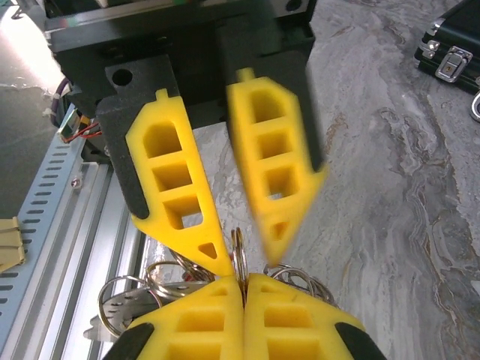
What's the horizontal offset of the black case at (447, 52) from the tool tip in this view in inches? No need to be exact.
=> 10 right
Tell me the distance between the camera and the black case. Use inches. No need to be exact.
=> 14
